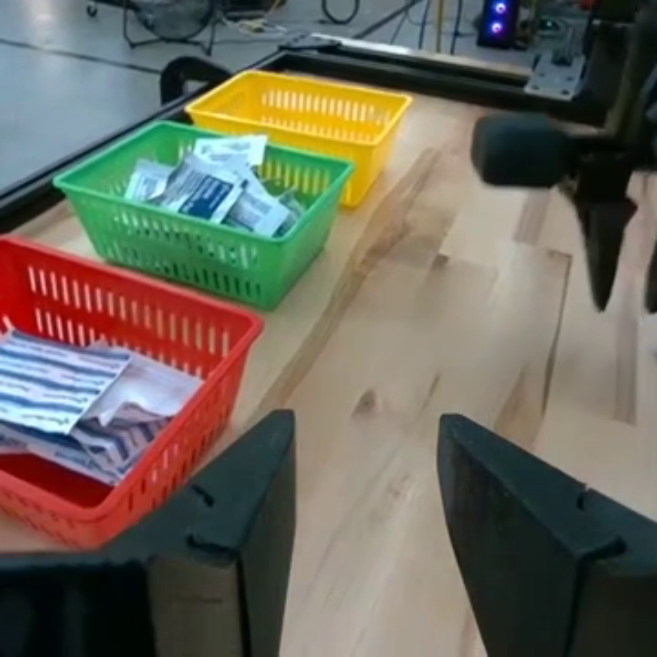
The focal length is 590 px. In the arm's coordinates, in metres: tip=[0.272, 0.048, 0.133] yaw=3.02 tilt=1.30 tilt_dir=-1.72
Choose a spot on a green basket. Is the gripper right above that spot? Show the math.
Green basket: at (227, 261)
Spot straight below the gripper: below the image
Error right in the image ~ -0.053 m
Error up in the image ~ 0.214 m
Image right, in the arm's axes = (cos(yaw), sin(yaw)) = (cos(3.02), sin(3.02)) = (-0.993, 0.121)
Image up, in the arm's axes = (-sin(yaw), cos(yaw)) = (-0.121, -0.993)
Move = error right * image right + error up * image up = -0.053 * (-0.993, 0.121) + 0.214 * (-0.121, -0.993) = (0.027, -0.219) m
Target = tip + move = (0.272, 0.048) + (0.027, -0.219) = (0.299, -0.171) m
Distance to move = sqrt(0.027**2 + (-0.219)**2) = 0.221 m
Lined up (within 0.02 m)? 0.221 >= 0.02, so no
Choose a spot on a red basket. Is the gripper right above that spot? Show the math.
Red basket: at (15, 283)
Spot straight below the gripper: below the image
Error right in the image ~ -0.157 m
Error up in the image ~ 0.181 m
Image right, in the arm's axes = (cos(yaw), sin(yaw)) = (cos(3.02), sin(3.02)) = (-0.993, 0.121)
Image up, in the arm's axes = (-sin(yaw), cos(yaw)) = (-0.121, -0.993)
Move = error right * image right + error up * image up = -0.157 * (-0.993, 0.121) + 0.181 * (-0.121, -0.993) = (0.134, -0.199) m
Target = tip + move = (0.272, 0.048) + (0.134, -0.199) = (0.406, -0.151) m
Distance to move = sqrt(0.134**2 + (-0.199)**2) = 0.240 m
Lined up (within 0.02 m)? 0.240 >= 0.02, so no
